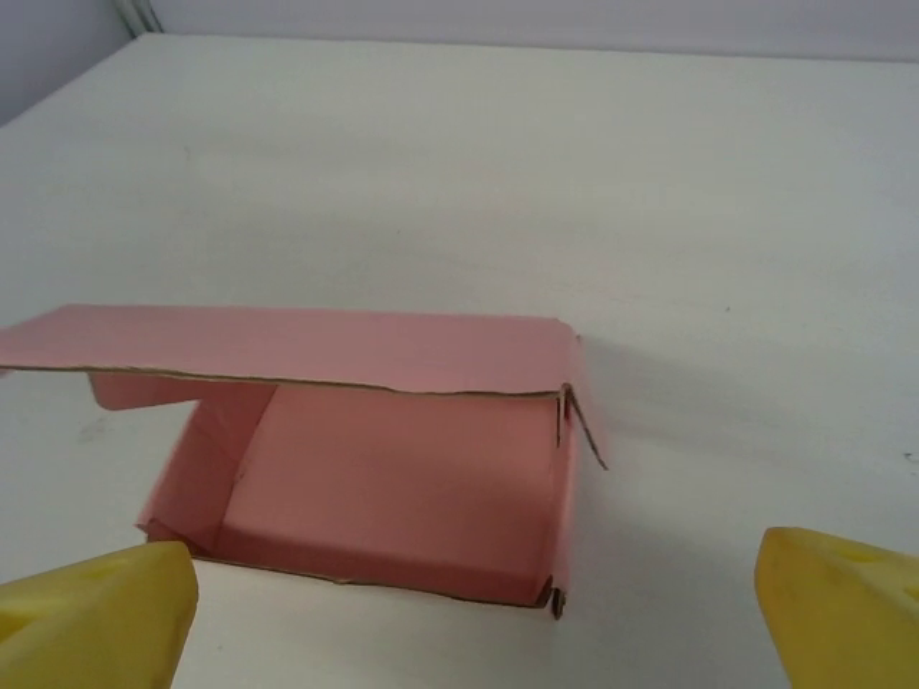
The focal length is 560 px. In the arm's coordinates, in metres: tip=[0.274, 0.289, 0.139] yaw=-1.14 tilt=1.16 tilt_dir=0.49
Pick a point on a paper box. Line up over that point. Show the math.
Paper box: pixel (368, 448)
Where the gripper would land: (520, 682)
Error right in the picture ≈ -0.060 m
Error up in the picture ≈ 0.092 m
Picture right, in the arm's axes = (cos(yaw), sin(yaw)) = (cos(-1.14), sin(-1.14)) = (0.418, -0.909)
Picture up, in the arm's axes = (-sin(yaw), cos(yaw)) = (0.909, 0.418)
Move = error right * picture right + error up * picture up = -0.060 * (0.418, -0.909) + 0.092 * (0.909, 0.418) = (0.059, 0.093) m
Target = tip + move = (0.274, 0.289) + (0.059, 0.093) = (0.333, 0.382) m
Length of the move = sqrt(0.059^2 + 0.093^2) = 0.110 m
Lined up before moving (within 0.02 m)? 0.110 >= 0.02, so no
